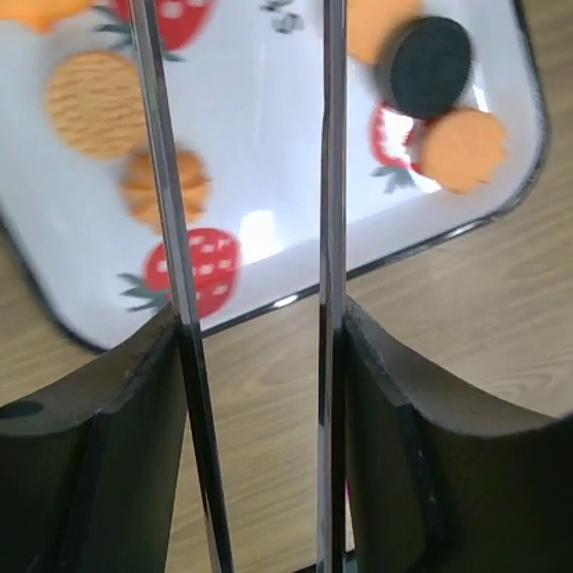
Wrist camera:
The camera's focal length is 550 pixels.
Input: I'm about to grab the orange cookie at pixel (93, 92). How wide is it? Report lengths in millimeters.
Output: 41
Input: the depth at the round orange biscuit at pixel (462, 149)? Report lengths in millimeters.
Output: 262
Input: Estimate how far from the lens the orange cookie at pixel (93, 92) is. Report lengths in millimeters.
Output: 243
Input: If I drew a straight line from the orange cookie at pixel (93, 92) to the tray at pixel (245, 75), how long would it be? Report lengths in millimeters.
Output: 70
